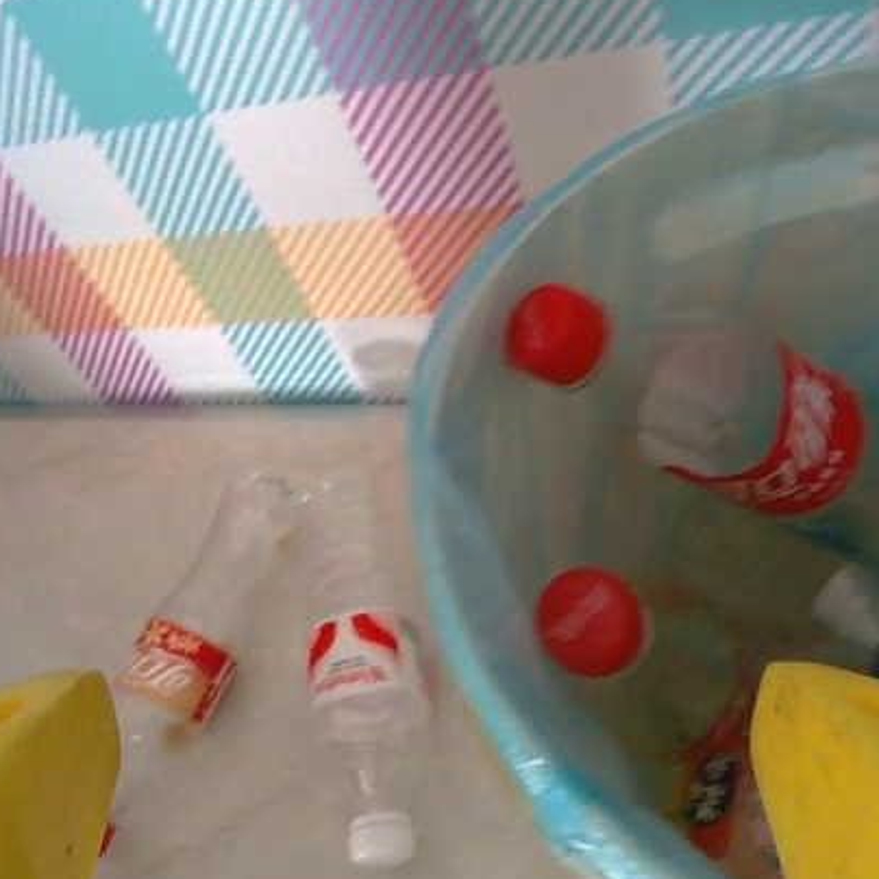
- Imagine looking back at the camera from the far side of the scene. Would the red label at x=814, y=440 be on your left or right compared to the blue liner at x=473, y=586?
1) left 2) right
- 1)
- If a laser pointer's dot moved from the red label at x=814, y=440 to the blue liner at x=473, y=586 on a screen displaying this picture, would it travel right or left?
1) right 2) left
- 2)
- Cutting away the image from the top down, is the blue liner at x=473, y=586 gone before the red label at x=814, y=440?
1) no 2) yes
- 1)
